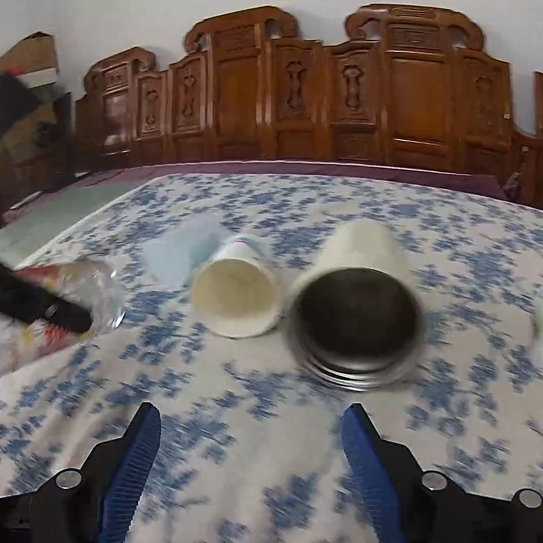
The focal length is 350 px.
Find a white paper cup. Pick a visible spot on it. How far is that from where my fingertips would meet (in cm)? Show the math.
Where the fingertips would meet: pixel (254, 419), depth ≈ 12.9 cm
White paper cup: pixel (235, 295), depth ≈ 27.7 cm
Ahead = object depth - fingertip depth = 27.7 - 12.9 = 14.8 cm
Right of the fingertips ≈ -1.3 cm
Down from the fingertips ≈ -5.8 cm
Total distance = √(ahead² + right² + down²) = √(14.8² + (-1.3)² + (-5.8)²) = 15.9 cm
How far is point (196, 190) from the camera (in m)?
0.640
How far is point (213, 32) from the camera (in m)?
1.101
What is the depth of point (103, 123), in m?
1.547
